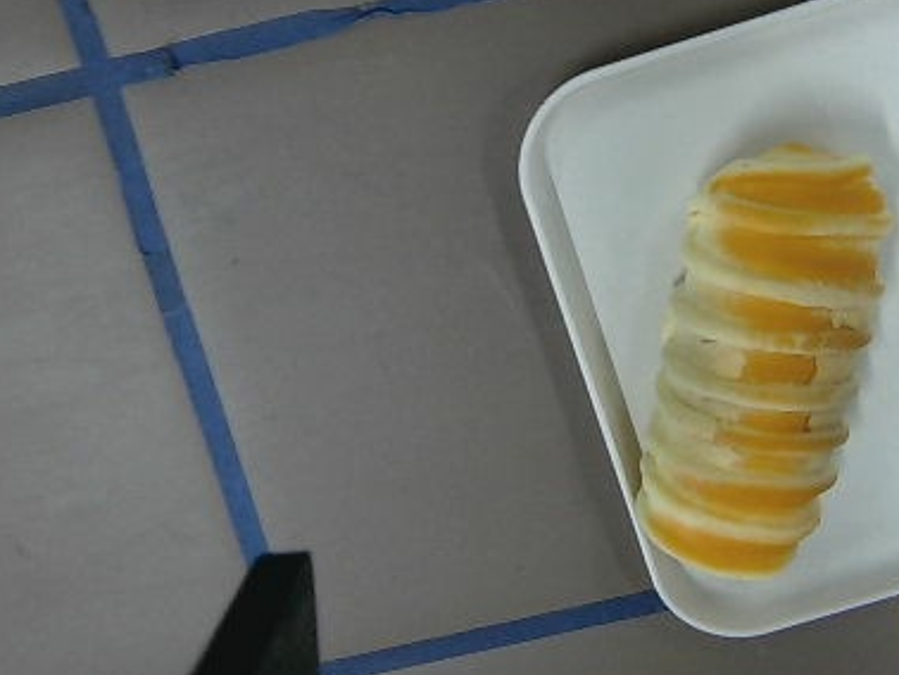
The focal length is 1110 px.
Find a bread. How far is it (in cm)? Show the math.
Location: (778, 288)
Opposite edges: (720, 574), (806, 145)
Size in pixels = sqrt((806 - 720)**2 + (574 - 145)**2) = 438 px
True size ~ 14.6 cm
Distance from the camera = focal length * true size / size in pixels = 1110 * 14.6 / 438 = 37.0 cm
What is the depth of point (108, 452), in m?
0.399
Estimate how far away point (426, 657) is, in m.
0.423
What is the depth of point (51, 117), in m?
0.369
